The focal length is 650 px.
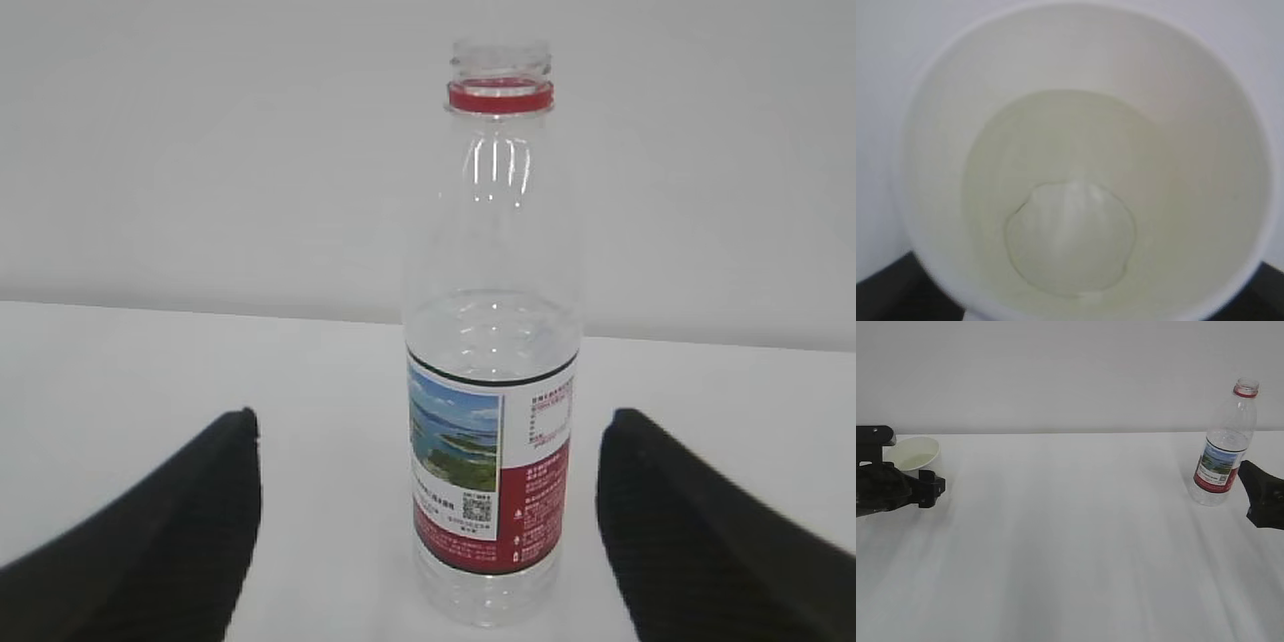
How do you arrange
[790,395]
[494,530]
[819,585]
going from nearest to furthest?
1. [819,585]
2. [494,530]
3. [790,395]

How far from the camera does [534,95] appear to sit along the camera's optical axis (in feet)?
0.606

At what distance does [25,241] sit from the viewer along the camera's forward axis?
53.4cm

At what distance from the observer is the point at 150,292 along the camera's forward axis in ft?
1.774

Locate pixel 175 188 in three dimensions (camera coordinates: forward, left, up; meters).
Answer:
(0.492, 0.191, 0.080)

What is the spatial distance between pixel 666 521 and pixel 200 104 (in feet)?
1.464

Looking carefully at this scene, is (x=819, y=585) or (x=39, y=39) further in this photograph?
(x=39, y=39)

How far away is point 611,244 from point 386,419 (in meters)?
0.202

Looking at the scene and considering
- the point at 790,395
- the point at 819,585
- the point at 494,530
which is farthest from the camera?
the point at 790,395

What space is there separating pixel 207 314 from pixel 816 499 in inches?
16.38

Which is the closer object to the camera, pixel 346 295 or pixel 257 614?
pixel 257 614

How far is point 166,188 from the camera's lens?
1.616 ft

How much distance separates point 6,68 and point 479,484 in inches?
17.78

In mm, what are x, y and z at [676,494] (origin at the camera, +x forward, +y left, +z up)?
(87, -32, -26)

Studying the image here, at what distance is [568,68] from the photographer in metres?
0.412

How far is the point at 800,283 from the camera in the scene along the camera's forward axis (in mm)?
456

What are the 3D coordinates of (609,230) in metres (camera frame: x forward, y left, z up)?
(0.457, -0.124, 0.047)

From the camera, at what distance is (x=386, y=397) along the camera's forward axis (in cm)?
41.1

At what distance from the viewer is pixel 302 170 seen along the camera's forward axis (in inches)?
18.53

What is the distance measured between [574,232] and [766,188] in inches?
4.90

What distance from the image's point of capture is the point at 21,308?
1.716 ft

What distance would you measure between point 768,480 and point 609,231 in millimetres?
188

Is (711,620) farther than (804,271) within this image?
No
